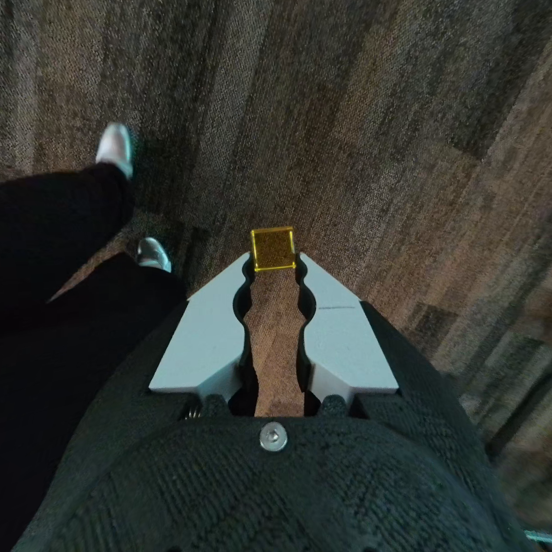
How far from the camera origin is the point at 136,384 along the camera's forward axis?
6.4cm

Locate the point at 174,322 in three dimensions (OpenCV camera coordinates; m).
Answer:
(-0.037, 0.017, 0.085)

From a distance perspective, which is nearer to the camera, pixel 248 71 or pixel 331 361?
pixel 331 361

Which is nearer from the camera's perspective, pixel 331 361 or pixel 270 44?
pixel 331 361

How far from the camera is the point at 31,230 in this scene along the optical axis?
11.33 inches

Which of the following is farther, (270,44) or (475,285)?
(475,285)

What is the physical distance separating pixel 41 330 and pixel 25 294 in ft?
0.227

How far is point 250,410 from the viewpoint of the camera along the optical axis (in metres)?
0.336

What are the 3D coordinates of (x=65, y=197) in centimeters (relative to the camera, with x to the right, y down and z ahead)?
(-32.2, -12.0, 35.4)

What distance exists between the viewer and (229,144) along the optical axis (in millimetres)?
670

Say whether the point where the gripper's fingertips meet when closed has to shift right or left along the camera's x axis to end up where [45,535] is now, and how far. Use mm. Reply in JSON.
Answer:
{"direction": "left", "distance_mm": 40}

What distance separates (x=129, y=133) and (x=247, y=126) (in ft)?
1.046

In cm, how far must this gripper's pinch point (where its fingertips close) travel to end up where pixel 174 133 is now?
68.9

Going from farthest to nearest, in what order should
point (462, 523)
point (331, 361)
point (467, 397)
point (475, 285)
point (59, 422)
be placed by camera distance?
point (467, 397), point (475, 285), point (59, 422), point (331, 361), point (462, 523)

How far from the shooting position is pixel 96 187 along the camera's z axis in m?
0.433

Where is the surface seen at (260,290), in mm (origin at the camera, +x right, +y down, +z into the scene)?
(-53, 50, 817)

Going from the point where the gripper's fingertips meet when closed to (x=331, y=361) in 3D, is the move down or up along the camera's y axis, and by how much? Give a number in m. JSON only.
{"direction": "down", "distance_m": 0.040}

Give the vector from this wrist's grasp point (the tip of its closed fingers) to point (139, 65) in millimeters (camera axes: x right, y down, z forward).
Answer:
(-351, -527, 442)

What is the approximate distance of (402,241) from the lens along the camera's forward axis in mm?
810

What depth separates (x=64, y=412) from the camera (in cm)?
18.3

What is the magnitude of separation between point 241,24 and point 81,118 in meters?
0.486

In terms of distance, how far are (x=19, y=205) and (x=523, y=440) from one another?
2.067 metres

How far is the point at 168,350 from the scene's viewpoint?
74mm

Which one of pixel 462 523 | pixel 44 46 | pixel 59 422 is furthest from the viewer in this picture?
pixel 44 46

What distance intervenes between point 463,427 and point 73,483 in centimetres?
8.6

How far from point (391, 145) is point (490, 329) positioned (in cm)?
85.6

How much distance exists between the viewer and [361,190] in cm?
74.3
